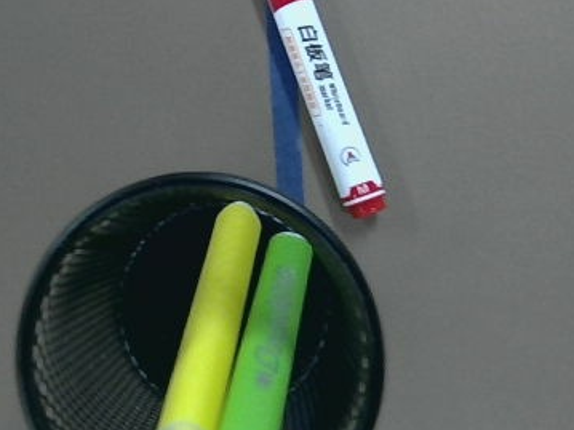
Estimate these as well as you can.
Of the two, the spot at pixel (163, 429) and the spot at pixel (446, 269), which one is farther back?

The spot at pixel (446, 269) is more distant.

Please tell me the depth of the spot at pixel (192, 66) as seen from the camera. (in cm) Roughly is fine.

Somewhere near 27 cm.

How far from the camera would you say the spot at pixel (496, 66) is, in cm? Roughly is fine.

Somewhere near 27 cm.

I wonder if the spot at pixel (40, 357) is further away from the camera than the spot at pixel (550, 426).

Nope.

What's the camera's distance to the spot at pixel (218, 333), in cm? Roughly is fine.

The camera is 19 cm from the spot at pixel (218, 333).

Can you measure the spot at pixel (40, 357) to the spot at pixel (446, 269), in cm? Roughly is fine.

Around 15 cm.

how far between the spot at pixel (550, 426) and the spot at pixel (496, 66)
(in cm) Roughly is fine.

That's roughly 13 cm.

